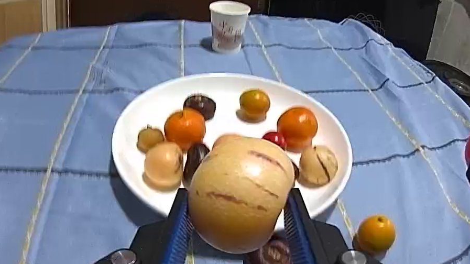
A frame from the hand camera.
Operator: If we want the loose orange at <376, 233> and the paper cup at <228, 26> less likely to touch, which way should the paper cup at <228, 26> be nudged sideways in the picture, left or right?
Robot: left
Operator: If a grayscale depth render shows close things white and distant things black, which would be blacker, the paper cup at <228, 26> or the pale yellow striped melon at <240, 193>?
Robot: the paper cup
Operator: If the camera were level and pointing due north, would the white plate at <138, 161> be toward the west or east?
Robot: west
